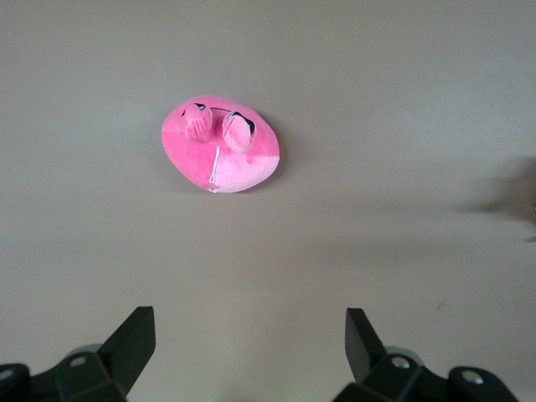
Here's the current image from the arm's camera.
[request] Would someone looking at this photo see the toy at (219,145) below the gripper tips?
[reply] No.
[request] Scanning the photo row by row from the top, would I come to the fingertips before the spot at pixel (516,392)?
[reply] Yes.
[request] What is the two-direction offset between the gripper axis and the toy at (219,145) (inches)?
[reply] Shift 2.4 in to the left and 4.7 in up.
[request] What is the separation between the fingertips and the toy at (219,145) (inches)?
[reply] Distance is 13.1 in.
